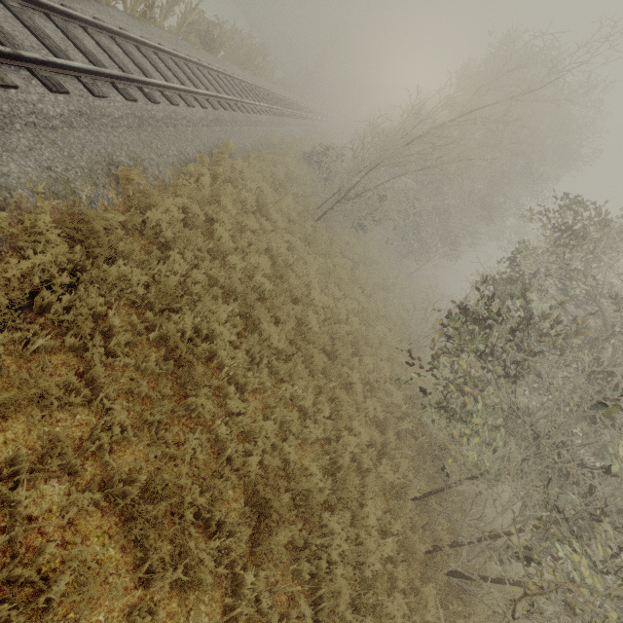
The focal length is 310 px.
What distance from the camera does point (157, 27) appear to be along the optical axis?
12016mm

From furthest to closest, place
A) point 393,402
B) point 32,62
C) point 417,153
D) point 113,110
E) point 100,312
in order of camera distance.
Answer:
point 417,153 → point 393,402 → point 113,110 → point 32,62 → point 100,312

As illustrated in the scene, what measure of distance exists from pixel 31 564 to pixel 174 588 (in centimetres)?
142

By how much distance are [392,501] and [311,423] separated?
2.68 metres

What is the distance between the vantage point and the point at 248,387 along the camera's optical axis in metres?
5.64

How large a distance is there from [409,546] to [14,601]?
21.0 ft

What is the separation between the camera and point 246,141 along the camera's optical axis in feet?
41.7

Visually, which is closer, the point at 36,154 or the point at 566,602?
the point at 36,154

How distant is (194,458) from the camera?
4.43 m

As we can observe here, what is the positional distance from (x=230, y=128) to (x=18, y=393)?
1155 centimetres

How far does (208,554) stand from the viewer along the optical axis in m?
3.54

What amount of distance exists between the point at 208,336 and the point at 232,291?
1600mm

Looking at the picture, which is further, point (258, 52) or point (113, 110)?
point (258, 52)

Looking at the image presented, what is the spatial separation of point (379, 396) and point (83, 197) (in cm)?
828

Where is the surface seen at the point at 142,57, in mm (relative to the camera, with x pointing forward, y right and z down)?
(8875, -4812, -7225)

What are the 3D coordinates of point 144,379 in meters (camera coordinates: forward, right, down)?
(4.50, -2.41, 0.98)

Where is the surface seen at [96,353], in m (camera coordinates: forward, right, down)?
(3.80, -2.62, 0.52)

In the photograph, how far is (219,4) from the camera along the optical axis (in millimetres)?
34094

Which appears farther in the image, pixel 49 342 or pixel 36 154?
pixel 36 154

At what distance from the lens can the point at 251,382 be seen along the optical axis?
568 cm

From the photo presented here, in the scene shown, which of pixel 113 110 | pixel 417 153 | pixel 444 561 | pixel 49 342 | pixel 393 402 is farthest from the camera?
pixel 417 153

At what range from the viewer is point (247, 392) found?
5559 mm
